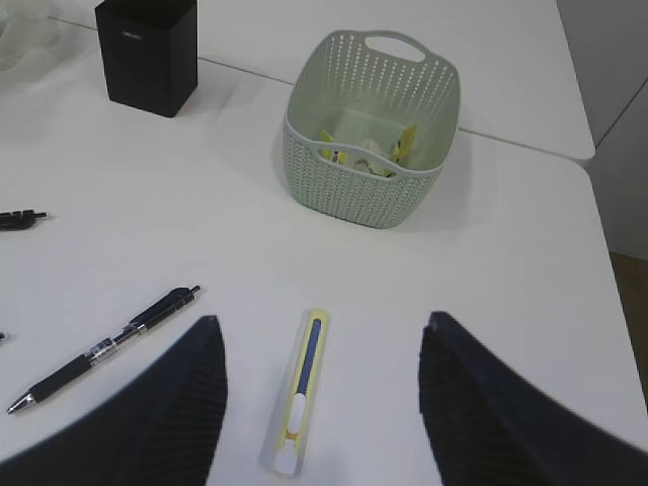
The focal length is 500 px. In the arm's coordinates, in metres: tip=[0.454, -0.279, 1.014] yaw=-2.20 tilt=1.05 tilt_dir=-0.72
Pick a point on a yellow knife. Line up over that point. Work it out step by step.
Yellow knife: at (302, 390)
Spot straight below the gripper: below the picture
Offset right in the picture ≈ 0.031 m
Offset up in the picture ≈ 0.060 m
Picture right, in the arm's axes = (cos(yaw), sin(yaw)) = (cos(-2.20), sin(-2.20)) = (-0.589, -0.808)
Picture up, in the arm's axes = (-sin(yaw), cos(yaw)) = (0.808, -0.589)
Move = offset right * picture right + offset up * picture up = 0.031 * (-0.589, -0.808) + 0.060 * (0.808, -0.589) = (0.030, -0.060) m
Goal = tip + move = (0.454, -0.279) + (0.030, -0.060) = (0.484, -0.339) m
Length of the move = sqrt(0.030^2 + (-0.060)^2) = 0.067 m
Lined up already (within 0.02 m)? 0.067 >= 0.02, so no
